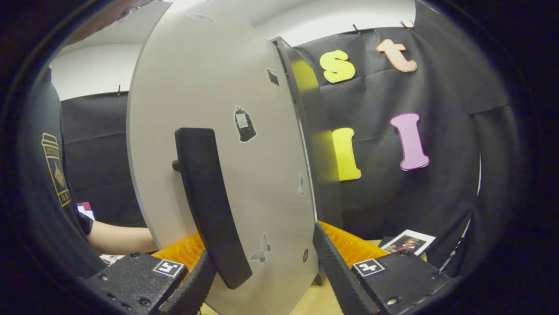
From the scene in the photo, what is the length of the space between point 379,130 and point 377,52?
0.610 metres

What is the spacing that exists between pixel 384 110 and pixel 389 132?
135 millimetres

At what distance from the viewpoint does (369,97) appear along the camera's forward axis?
0.772 metres

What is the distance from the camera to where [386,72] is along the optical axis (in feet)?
2.333

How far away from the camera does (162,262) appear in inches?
2.15

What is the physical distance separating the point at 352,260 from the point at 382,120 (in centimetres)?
87.5

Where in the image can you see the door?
[183,105]

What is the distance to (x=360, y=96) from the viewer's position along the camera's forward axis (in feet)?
2.614

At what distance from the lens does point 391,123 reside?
0.715 metres

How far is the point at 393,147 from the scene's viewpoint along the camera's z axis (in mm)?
706

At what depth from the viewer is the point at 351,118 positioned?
2.688 feet

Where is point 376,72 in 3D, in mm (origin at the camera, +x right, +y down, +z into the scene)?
(582, -573, 743)

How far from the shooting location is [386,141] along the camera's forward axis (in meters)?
0.724

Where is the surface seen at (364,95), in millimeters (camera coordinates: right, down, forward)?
(477, -391, 788)

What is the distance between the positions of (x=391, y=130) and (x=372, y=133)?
4.23 inches
